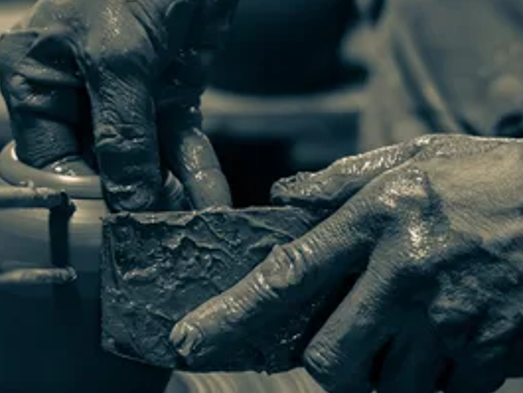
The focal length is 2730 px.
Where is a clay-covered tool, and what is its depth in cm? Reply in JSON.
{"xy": [192, 277], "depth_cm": 95.7}
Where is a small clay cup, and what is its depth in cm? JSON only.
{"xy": [52, 316], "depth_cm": 99.8}
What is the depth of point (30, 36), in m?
1.018
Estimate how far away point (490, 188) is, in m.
0.944
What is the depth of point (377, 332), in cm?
93.6
